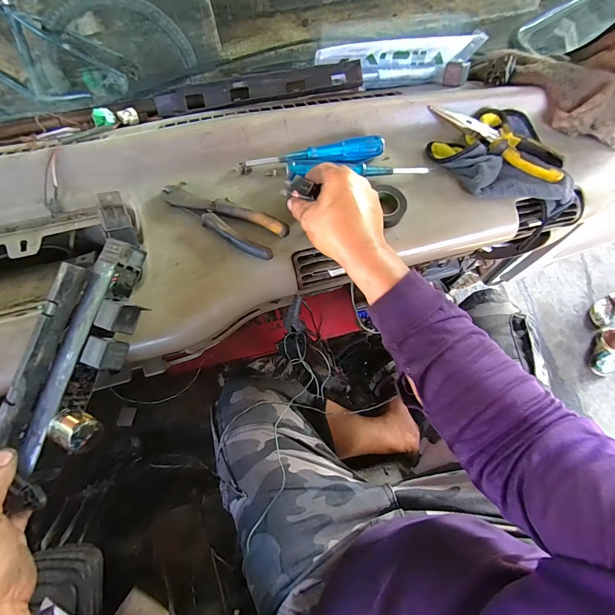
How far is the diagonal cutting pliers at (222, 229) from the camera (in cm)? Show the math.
Edges: (161, 195), (272, 251)
Physical size across the view ~ 15.5 cm
Size in pixels = sqrt((272 - 161)**2 + (251 - 195)**2) = 124 px
Focal length ~ 330 px
Distance from the camera = focal length * physical size / size in pixels = 330 * 15.5 / 124 = 41.2 cm
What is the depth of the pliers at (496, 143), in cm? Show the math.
Edges: (429, 106), (562, 180)
Physical size across the view ~ 21.2 cm
Size in pixels = sqrt((562 - 429)**2 + (180 - 106)**2) = 152 px
Distance from the camera = focal length * physical size / size in pixels = 330 * 21.2 / 152 = 46.0 cm
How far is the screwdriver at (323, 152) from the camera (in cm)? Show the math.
Edges: (245, 165), (385, 142)
Physical size across the view ~ 19.1 cm
Size in pixels = sqrt((385 - 245)**2 + (165 - 142)**2) = 142 px
Distance from the camera = focal length * physical size / size in pixels = 330 * 19.1 / 142 = 44.4 cm
